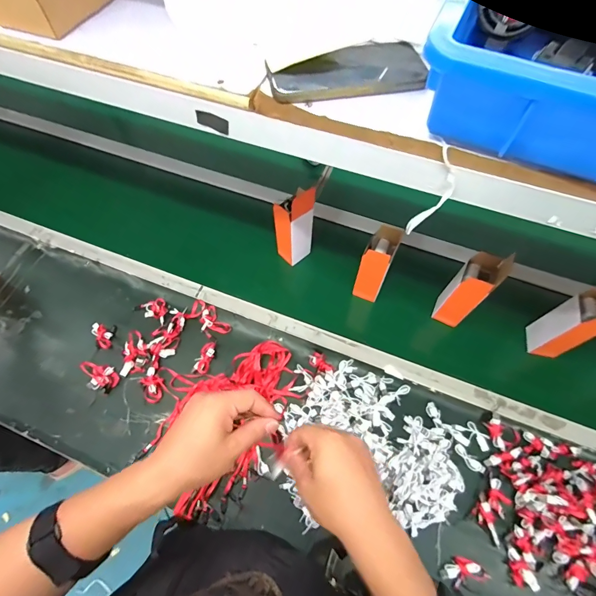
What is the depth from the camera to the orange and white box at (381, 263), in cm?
78.1
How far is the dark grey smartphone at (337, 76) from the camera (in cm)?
36.1
